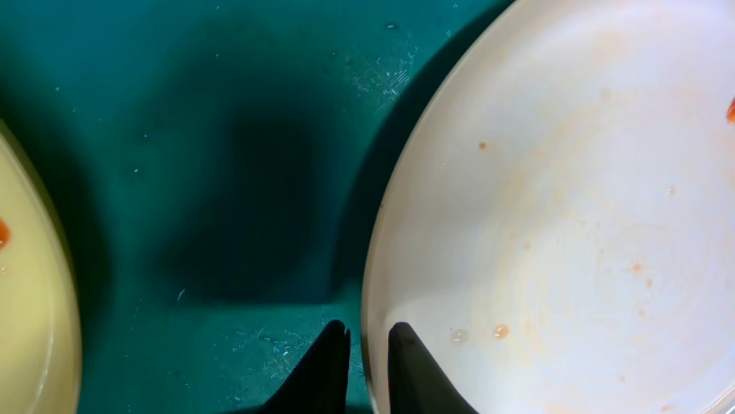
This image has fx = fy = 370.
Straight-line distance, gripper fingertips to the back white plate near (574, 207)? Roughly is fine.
Around 0.08 m to the back white plate near (574, 207).
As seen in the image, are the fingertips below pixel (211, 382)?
No.
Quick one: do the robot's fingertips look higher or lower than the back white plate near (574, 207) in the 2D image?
In the 2D image, the robot's fingertips appear lower than the back white plate near (574, 207).
